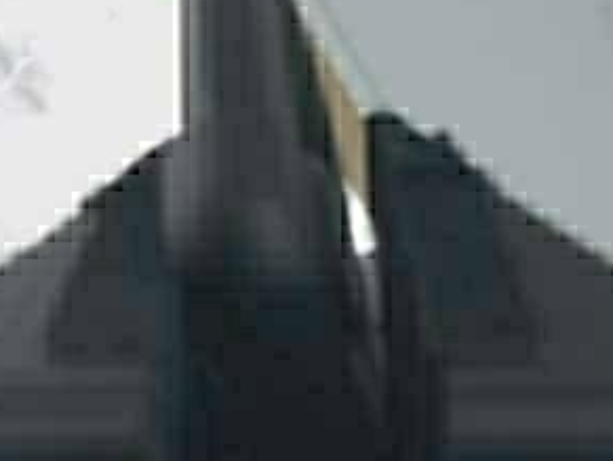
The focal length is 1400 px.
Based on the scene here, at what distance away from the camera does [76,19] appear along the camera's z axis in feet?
2.800

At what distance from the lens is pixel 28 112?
0.883 meters

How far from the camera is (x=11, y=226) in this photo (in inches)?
36.06

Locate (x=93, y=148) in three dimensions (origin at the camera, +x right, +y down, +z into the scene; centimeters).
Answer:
(-13.7, -5.3, 90.7)

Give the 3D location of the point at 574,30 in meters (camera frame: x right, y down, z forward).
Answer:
(0.175, -0.131, 0.910)

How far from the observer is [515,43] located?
35.66 inches

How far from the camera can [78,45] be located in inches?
34.02

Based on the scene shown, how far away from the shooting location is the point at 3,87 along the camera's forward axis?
2.821ft

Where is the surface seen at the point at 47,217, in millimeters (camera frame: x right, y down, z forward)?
(-170, -8, 921)

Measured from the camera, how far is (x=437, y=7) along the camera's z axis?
34.32 inches

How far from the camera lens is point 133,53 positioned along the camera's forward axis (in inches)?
34.42

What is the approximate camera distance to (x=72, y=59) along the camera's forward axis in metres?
0.869
